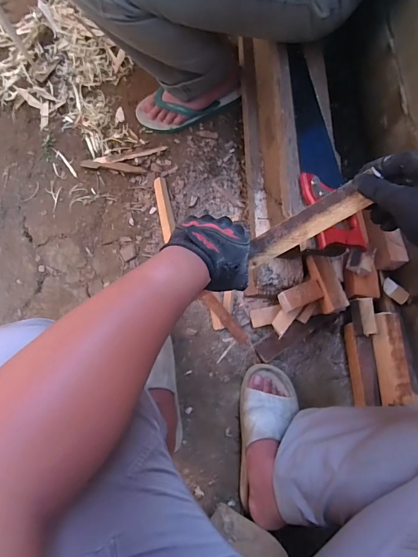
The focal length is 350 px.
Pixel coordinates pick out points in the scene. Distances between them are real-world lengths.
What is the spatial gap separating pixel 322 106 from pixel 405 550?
0.690 metres

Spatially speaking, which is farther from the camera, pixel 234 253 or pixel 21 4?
pixel 21 4

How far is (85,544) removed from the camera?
0.273 meters

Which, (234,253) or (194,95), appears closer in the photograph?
(234,253)

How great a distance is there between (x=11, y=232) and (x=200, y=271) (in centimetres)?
69.3

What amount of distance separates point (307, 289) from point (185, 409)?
0.365 metres

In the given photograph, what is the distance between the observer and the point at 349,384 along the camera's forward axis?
755 mm

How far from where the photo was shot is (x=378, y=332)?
0.698 m

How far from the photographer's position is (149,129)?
86.5cm

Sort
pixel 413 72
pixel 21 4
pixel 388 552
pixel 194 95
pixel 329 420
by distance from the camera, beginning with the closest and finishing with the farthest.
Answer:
pixel 388 552, pixel 329 420, pixel 413 72, pixel 194 95, pixel 21 4

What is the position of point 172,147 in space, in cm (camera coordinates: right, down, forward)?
(-9.0, -32.3, 86.3)

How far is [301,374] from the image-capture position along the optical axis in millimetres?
768

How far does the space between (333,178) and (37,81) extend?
0.754m

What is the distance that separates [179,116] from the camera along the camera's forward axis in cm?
84.0

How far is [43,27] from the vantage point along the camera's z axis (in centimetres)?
85.9

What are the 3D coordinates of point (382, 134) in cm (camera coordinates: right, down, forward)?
(38.2, -31.9, 77.0)

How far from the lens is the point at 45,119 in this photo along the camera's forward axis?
0.866 metres

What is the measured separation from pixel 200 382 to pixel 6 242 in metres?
0.569

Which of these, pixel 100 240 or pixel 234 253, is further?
pixel 100 240

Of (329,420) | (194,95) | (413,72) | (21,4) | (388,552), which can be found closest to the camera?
(388,552)

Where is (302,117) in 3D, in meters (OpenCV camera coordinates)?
(0.174, -0.299, 0.647)

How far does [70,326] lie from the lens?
26.4 cm

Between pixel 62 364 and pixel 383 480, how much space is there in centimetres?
42.6
